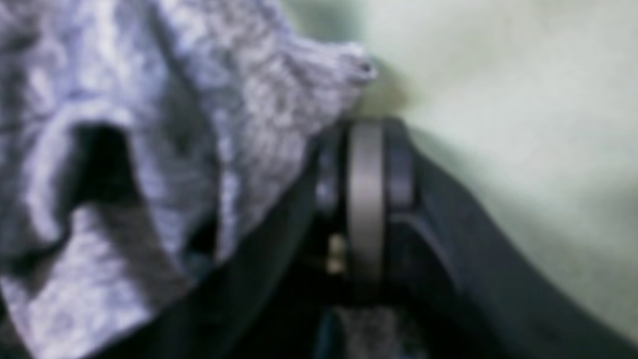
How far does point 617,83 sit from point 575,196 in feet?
0.101

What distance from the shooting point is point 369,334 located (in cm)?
10.5

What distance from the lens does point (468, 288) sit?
0.207 feet

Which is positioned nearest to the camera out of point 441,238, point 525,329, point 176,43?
point 525,329

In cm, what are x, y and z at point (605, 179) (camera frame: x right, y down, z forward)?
(7.3, 0.0, 10.2)

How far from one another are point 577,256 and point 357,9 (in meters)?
0.090

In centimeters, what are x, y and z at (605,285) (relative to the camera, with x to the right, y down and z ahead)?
(7.3, 2.7, 10.2)

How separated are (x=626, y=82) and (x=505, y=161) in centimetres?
3.6

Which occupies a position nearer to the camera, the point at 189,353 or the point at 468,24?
the point at 189,353

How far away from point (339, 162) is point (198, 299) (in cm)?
4.5

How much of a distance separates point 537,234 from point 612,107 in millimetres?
38

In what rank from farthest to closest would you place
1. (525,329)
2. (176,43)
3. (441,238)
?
(176,43) > (441,238) > (525,329)

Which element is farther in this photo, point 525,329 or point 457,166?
point 457,166

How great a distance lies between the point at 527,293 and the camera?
0.060 metres

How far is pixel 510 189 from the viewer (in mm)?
109

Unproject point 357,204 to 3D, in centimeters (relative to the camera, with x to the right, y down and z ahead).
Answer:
(0.8, 0.5, 9.0)

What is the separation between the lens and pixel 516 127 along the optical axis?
10.9 centimetres

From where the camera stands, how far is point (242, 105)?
105 mm

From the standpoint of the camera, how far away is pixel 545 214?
0.107 meters

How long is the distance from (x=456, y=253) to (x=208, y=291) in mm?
39

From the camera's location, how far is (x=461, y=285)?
65 mm

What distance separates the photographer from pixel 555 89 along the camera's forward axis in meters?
0.106
